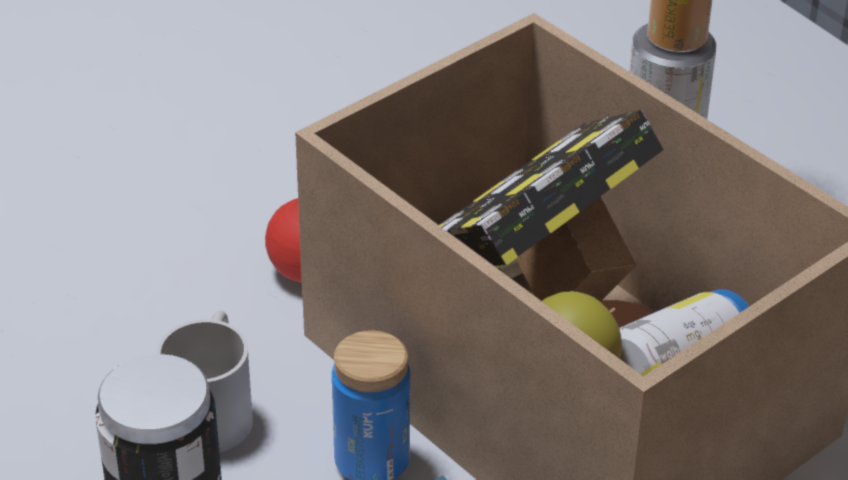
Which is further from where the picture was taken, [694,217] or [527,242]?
[694,217]

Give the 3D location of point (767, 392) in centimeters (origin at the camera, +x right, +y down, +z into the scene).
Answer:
(25.6, 11.4, 143.1)

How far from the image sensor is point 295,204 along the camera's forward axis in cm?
168.0

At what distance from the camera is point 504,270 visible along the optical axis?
5.442 feet

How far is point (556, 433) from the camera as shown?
55.36 inches

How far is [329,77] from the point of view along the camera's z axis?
76.57 inches

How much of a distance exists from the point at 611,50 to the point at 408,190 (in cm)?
43.6

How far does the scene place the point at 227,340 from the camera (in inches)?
61.23

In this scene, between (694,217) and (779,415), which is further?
(694,217)

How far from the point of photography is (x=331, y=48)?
78.11 inches

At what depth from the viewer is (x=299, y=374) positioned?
1619 millimetres

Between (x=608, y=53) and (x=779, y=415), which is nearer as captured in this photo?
(x=779, y=415)

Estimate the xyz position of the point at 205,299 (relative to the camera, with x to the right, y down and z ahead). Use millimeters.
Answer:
(-192, 52, 1690)

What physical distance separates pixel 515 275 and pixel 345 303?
178mm

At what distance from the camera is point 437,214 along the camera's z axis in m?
1.68

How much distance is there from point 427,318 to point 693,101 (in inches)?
14.32

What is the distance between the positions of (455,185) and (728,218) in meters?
0.26
